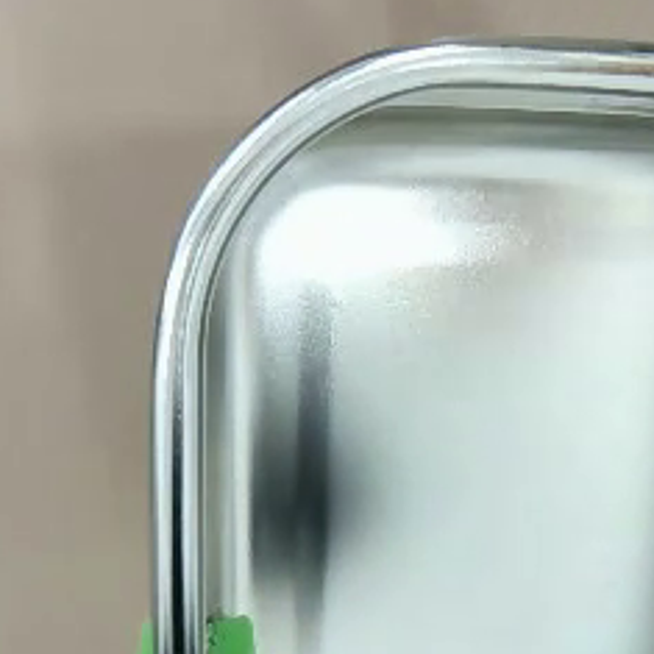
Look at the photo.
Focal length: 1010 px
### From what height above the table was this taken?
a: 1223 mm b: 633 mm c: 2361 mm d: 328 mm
d

